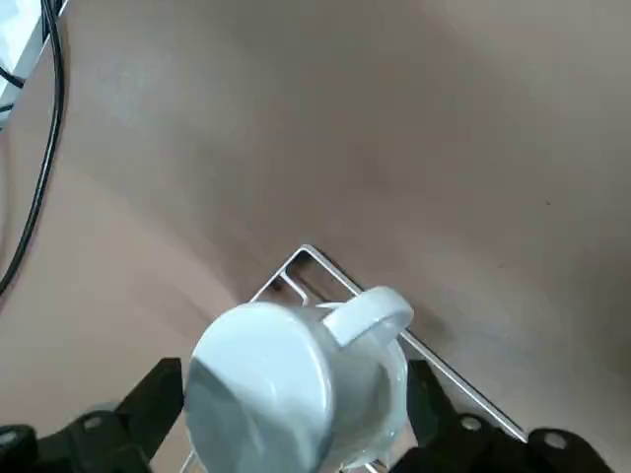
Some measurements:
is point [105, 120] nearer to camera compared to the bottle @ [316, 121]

no bottle in view

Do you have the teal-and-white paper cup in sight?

no

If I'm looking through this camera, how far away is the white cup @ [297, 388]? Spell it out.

twelve centimetres

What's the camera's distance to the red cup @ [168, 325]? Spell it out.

red cup not found

